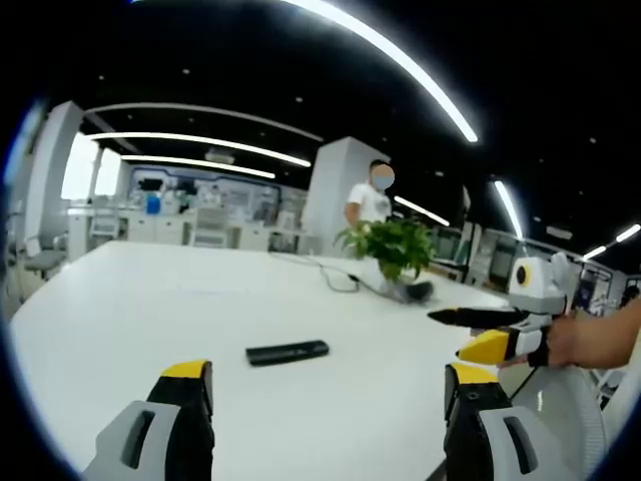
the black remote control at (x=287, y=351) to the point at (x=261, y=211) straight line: 12.2 ft.
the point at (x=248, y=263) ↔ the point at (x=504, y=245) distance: 17.9 ft.
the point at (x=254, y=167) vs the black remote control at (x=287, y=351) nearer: The black remote control at (x=287, y=351).
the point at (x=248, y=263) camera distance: 2.9 ft.
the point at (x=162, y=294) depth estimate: 1.3 ft.
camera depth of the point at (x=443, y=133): 8.3 ft.
